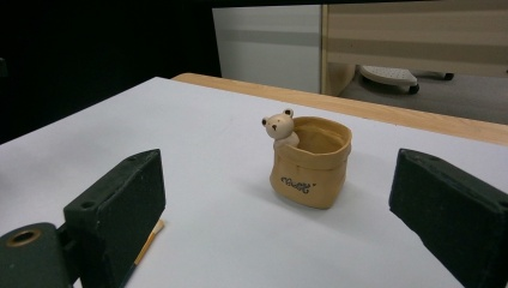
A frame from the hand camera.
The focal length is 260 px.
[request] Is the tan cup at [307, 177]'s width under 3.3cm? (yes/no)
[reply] no
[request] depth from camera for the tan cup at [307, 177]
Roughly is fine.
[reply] about 26cm
